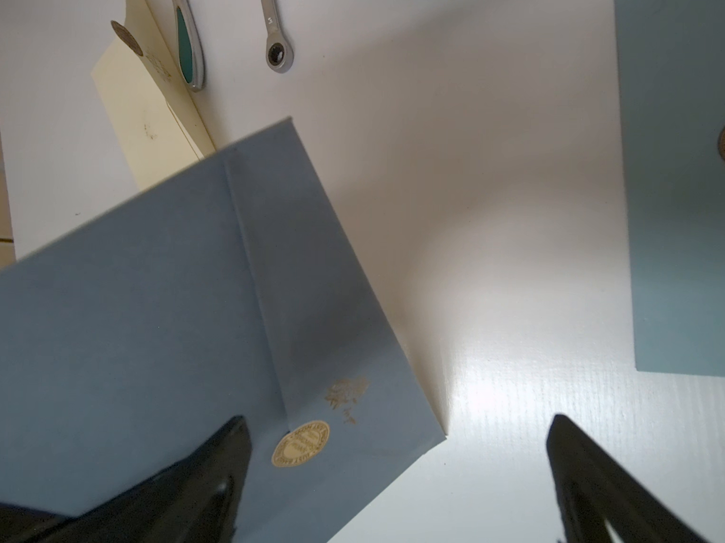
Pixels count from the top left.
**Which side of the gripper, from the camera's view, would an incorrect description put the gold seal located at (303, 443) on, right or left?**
right

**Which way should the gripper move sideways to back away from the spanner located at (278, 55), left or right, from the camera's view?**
right

